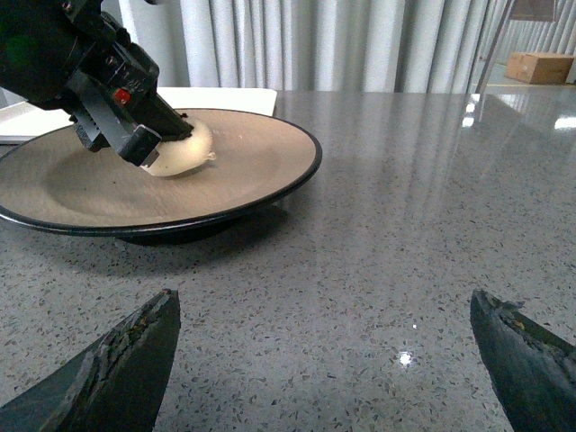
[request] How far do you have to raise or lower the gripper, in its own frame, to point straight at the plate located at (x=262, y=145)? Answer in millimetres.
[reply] Down by 32 mm.
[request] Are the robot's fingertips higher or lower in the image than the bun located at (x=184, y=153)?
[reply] Lower.
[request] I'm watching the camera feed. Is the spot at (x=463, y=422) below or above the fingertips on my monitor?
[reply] Below.
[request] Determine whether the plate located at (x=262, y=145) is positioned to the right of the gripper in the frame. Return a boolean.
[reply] False
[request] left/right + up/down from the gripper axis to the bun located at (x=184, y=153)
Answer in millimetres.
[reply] Left by 88 mm; down by 24 mm.
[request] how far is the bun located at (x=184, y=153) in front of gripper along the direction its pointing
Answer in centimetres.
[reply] Roughly 18.8 cm.
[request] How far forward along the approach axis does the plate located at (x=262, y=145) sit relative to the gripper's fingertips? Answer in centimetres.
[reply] Roughly 23.2 cm.
